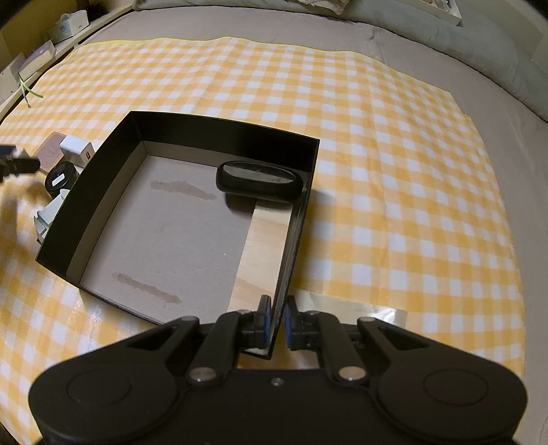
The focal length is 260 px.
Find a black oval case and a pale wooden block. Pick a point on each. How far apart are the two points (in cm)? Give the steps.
Black oval case: pixel (260, 181), depth ~ 21.7 cm
Pale wooden block: pixel (264, 253), depth ~ 21.5 cm
Difference in the image plane ~ 6.2 cm
Depth difference = 21.7 - 21.5 = 0.2 cm
Distance = sqrt(difference in the image plane**2 + depth difference**2) = sqrt(6.2**2 + 0.2**2) = 6.2 cm
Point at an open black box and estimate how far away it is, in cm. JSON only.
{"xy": [219, 128], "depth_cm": 21.9}
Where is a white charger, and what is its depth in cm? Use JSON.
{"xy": [77, 149], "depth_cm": 23.2}
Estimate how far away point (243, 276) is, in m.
0.206
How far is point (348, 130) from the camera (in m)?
0.314
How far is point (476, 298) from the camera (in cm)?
22.7
